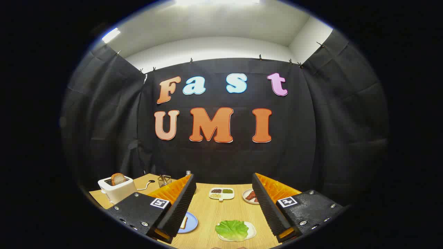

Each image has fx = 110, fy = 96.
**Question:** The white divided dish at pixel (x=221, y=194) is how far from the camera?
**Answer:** 58.4 cm.

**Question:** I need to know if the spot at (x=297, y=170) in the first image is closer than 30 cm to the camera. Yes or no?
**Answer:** No.

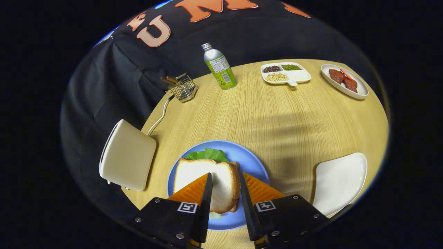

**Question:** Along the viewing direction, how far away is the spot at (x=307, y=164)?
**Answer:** 14.7 cm.

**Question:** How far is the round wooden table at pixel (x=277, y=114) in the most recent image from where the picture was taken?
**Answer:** 23.4 cm.

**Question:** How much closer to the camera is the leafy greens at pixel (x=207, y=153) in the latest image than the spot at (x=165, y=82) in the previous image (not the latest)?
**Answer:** 80.9 cm.

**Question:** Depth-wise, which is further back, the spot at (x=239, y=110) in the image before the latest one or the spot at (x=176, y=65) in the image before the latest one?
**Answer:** The spot at (x=176, y=65) in the image before the latest one.

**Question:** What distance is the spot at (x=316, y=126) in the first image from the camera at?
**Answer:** 80.8 cm.

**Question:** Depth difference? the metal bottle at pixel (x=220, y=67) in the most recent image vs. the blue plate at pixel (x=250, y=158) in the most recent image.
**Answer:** 11.5 cm.

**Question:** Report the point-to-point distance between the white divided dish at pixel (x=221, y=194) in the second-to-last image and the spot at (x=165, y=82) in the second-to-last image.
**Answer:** 129.3 cm.

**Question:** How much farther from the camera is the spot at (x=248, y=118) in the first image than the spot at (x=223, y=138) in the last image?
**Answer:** 63.2 cm.

